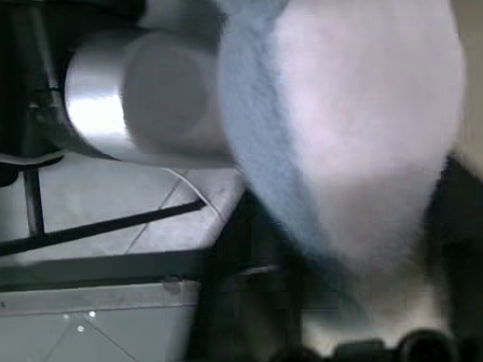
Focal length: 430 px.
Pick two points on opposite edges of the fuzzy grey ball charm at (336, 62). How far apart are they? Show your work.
Physical size ≈ 3.9 cm
Edges: (218, 105), (455, 21)
Size in the image = √((455 - 218)² + (105 - 21)²) = 251 px
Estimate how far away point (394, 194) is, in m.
0.062
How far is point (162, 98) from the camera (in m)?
0.261
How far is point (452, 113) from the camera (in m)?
0.065
